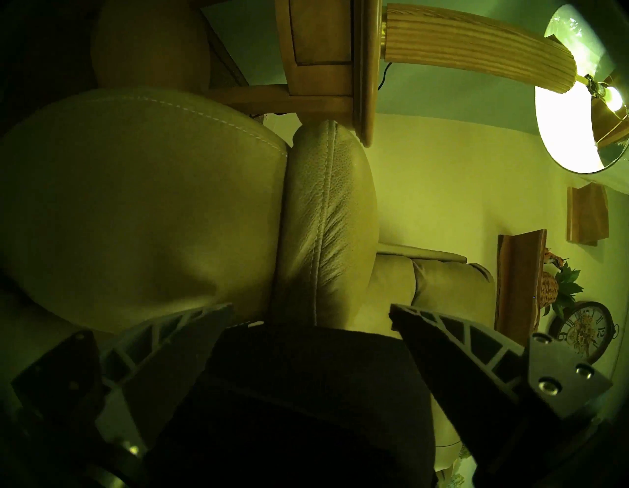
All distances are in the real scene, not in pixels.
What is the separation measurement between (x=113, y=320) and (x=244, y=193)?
0.10 m

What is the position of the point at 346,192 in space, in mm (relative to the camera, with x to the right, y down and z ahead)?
(24, -35, 170)

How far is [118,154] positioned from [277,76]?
1.21 meters

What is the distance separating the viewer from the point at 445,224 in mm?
1129

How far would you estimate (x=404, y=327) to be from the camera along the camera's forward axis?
0.10 metres

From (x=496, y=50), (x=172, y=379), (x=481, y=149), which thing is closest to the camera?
(x=172, y=379)

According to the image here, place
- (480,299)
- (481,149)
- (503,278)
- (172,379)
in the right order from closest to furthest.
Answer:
(172,379), (480,299), (503,278), (481,149)

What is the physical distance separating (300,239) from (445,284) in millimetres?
621

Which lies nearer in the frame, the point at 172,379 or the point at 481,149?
the point at 172,379

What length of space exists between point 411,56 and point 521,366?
1.819 feet

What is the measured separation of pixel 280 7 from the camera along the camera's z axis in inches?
9.80

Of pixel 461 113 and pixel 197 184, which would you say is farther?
pixel 461 113

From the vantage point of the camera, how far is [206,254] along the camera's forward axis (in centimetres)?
12.5

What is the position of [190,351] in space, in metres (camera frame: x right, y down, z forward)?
(-0.043, 0.038, 0.078)

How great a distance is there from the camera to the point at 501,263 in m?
1.05

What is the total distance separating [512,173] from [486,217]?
0.29 m

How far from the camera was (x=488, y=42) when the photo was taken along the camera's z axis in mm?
337

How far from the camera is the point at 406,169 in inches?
46.72

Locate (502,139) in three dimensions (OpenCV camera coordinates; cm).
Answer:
(101.6, -55.3, 111.8)

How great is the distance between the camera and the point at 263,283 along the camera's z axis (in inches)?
6.24

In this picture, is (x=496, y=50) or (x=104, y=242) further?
(x=496, y=50)

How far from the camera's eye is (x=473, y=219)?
43.71 inches

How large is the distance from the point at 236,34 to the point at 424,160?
1.03 meters
